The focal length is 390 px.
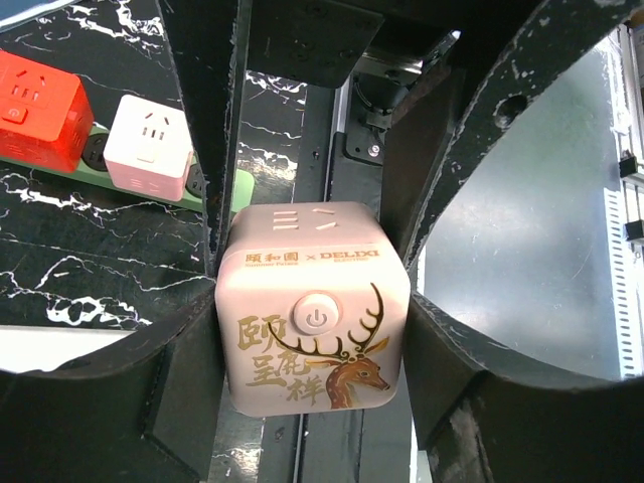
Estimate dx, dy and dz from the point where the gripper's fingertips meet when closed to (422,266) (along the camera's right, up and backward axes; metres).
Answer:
(0.121, -0.006, -0.325)

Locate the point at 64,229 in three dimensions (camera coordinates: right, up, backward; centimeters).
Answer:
(-23.5, 1.4, -35.3)

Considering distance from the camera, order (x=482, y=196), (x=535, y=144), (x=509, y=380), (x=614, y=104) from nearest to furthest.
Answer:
(x=509, y=380), (x=482, y=196), (x=535, y=144), (x=614, y=104)

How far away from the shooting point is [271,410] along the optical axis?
12.8 cm

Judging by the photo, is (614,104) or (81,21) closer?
(81,21)

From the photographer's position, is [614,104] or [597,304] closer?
[597,304]

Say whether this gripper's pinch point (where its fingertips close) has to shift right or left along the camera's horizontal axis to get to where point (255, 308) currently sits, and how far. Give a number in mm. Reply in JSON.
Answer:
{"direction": "left", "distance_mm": 17}

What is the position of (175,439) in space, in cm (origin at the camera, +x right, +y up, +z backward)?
(-3.3, -4.4, -8.8)

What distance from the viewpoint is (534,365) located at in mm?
78

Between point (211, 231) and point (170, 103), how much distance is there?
0.351 m

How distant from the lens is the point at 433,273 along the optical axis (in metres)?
0.478

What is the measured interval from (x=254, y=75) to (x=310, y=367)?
16.33 inches

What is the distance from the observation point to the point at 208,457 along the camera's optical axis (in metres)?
0.115

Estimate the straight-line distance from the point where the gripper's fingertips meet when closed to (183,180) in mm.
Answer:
220

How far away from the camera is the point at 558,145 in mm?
614

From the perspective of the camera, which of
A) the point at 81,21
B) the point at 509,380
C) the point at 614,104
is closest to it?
the point at 509,380

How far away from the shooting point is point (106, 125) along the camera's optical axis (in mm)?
384

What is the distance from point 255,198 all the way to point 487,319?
0.322 meters

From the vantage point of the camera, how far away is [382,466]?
404mm

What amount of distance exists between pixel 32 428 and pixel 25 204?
1.246ft

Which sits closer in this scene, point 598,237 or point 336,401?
point 336,401

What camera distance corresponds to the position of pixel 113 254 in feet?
1.189

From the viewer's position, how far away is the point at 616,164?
0.654m

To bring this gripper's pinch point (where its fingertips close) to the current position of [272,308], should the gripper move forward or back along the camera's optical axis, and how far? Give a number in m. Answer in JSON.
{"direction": "back", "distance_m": 0.039}

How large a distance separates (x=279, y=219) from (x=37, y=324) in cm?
30.8

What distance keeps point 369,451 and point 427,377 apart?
0.344 metres

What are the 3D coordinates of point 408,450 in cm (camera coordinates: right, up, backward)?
(9.1, -22.0, -41.7)
